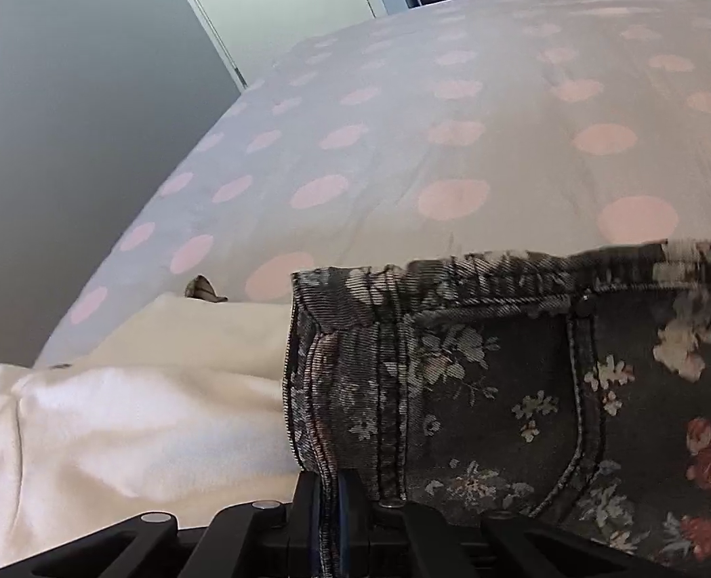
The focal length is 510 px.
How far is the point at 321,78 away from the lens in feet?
3.141

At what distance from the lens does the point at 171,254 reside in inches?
24.91

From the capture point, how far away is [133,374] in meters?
0.172

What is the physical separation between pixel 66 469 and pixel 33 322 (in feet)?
4.525

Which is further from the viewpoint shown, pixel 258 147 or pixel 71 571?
pixel 258 147

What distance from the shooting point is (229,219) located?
2.086 ft

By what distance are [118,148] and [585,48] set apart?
1.472m

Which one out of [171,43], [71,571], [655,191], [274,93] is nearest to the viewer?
[71,571]

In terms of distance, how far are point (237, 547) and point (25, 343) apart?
147.6cm

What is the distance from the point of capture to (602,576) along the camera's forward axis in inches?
2.49

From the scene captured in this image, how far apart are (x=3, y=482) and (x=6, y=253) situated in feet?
4.444

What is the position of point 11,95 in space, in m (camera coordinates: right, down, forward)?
(-1.006, -0.626, 1.201)

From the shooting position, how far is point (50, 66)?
132.3 centimetres

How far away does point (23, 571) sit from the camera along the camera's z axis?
0.058 meters

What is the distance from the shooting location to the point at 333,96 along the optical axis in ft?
2.752

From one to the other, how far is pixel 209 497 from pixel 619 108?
0.579 meters

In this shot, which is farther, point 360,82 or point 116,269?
point 360,82

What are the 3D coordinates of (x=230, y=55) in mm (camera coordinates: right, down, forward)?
(-556, -1100, 2152)

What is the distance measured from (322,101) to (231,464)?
0.789 meters

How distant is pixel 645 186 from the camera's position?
0.397m

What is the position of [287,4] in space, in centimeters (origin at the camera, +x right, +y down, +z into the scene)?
(-27.3, -123.8, 194.8)

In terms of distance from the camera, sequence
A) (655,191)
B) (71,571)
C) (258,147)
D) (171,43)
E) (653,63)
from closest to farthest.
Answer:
(71,571)
(655,191)
(653,63)
(258,147)
(171,43)

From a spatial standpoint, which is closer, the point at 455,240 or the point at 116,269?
the point at 455,240
